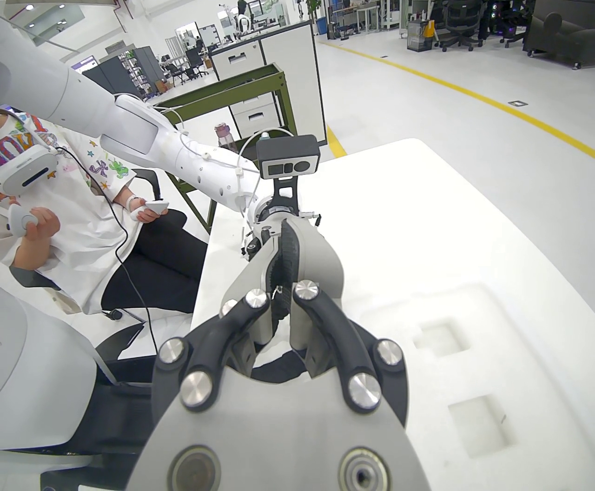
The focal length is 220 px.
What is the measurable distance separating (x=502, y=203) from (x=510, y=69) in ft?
8.037

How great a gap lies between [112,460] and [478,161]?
2.181 m

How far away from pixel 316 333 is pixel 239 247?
1.484ft

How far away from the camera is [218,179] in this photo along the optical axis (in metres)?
0.381

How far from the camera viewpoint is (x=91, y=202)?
25.70 inches

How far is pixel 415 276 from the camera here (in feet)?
1.134

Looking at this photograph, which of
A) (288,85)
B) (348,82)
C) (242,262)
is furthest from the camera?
(348,82)

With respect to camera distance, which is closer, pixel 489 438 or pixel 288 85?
pixel 489 438

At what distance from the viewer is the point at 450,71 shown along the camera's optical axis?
2479 mm

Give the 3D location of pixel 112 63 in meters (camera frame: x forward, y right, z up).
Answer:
(3.859, -3.314, 3.243)

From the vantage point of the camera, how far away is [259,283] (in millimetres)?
94

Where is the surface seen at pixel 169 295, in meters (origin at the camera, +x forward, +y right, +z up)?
(0.703, -0.384, -0.191)

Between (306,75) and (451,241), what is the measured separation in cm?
185.3

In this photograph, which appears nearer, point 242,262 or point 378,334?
point 378,334

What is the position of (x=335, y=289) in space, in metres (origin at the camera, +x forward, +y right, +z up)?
(0.098, 0.020, -0.024)

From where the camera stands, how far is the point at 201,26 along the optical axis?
473.3cm

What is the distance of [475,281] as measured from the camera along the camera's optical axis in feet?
0.908

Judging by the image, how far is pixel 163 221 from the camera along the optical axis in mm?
781

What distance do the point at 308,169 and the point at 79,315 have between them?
1715mm

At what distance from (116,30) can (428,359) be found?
7728mm

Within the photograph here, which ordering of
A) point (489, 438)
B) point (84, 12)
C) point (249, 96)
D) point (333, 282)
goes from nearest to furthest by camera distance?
point (333, 282)
point (489, 438)
point (249, 96)
point (84, 12)

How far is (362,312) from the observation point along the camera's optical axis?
0.296 meters

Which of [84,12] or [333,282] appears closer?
[333,282]
